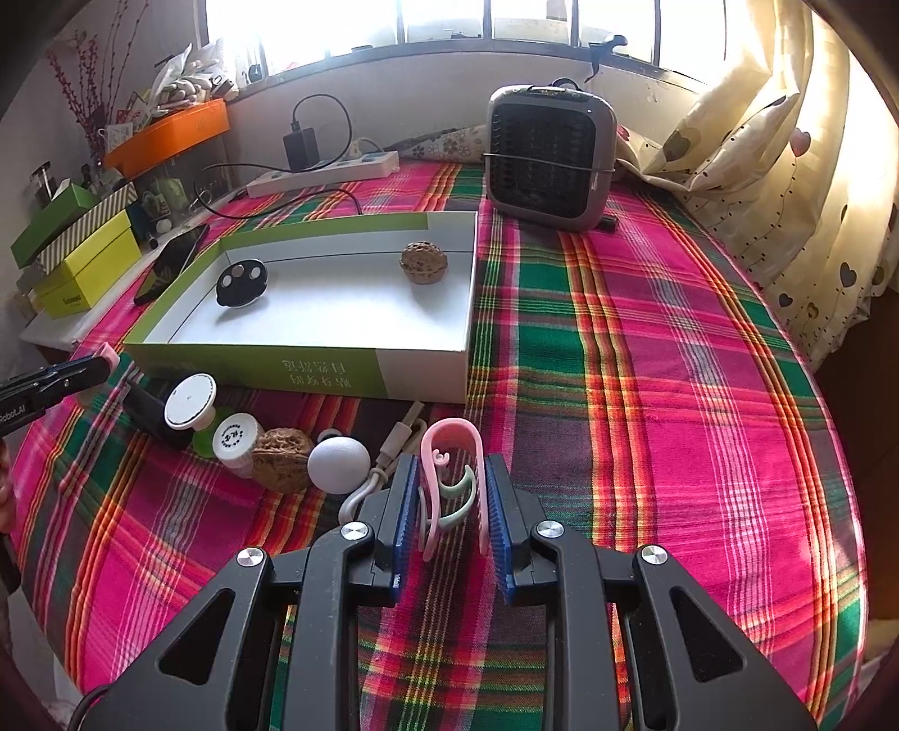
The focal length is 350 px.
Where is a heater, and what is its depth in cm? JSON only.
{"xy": [548, 158], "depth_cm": 23.9}
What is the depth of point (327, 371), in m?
0.155
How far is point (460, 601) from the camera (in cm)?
10.7
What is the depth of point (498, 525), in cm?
8.4
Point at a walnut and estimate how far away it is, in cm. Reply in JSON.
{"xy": [425, 263], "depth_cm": 21.4}
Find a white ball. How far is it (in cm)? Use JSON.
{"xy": [339, 457], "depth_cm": 12.5}
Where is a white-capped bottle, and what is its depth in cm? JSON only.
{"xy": [190, 394], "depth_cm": 13.7}
